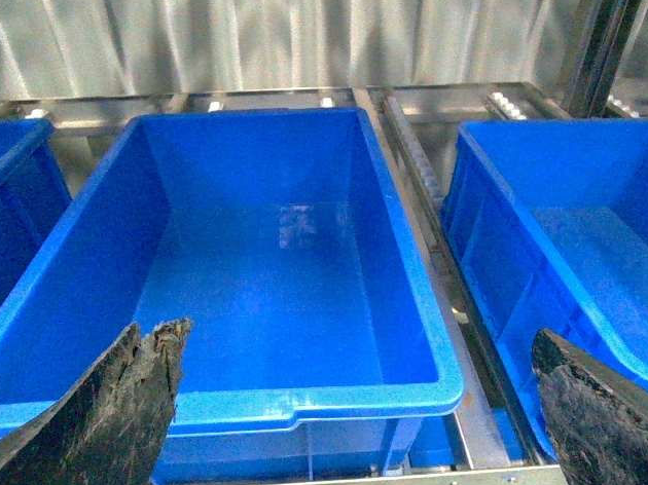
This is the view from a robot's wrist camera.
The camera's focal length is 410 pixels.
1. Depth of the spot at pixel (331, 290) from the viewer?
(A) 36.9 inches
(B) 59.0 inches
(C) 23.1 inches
C
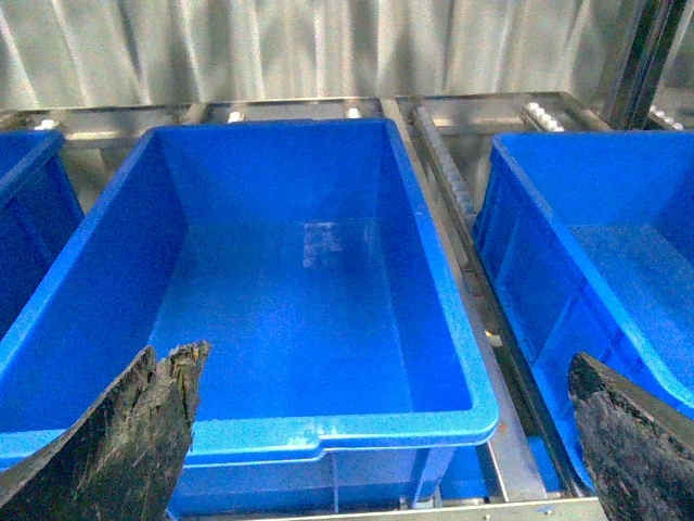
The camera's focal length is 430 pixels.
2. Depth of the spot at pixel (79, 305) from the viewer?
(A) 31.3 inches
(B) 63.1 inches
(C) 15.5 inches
C
